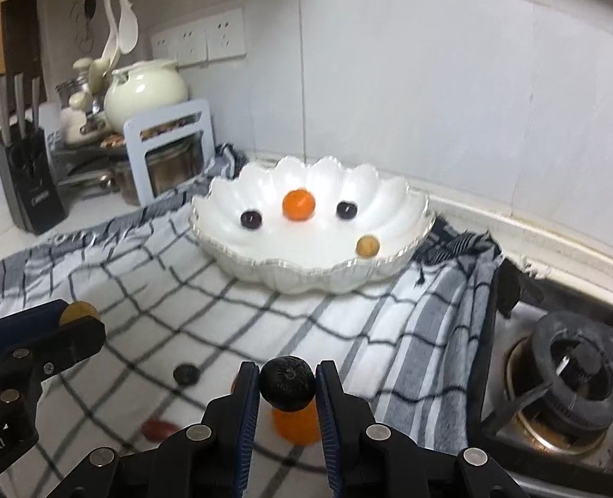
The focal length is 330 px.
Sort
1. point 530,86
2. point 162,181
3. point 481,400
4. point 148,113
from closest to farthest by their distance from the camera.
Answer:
point 481,400
point 530,86
point 148,113
point 162,181

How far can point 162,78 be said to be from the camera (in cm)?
46.2

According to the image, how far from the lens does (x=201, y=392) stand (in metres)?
0.232

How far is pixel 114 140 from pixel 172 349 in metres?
0.422

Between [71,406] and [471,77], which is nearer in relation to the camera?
[71,406]

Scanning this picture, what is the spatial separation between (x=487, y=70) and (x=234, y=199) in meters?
0.387

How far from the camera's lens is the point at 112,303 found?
31.9cm

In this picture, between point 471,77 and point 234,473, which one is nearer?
point 234,473

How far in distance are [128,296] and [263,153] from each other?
14.08 inches

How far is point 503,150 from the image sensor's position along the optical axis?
0.368m

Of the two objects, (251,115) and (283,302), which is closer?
(283,302)

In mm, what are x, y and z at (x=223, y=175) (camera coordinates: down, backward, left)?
(-129, -545, 142)

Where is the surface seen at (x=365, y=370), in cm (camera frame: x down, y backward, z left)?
(9.8, -25.1, -5.0)

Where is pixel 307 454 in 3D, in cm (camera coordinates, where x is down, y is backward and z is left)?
(13.9, -19.0, -0.2)

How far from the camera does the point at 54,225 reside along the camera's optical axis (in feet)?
1.672

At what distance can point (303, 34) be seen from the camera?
42.0 centimetres

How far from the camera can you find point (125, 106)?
1.483 feet

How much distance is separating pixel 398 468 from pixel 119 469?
6.7cm

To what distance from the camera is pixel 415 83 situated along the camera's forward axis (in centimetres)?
38.7

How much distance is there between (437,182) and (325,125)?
0.192m

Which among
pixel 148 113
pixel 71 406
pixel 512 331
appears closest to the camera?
pixel 71 406

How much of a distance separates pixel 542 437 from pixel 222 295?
1.085 feet

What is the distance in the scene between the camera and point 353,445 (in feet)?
0.228
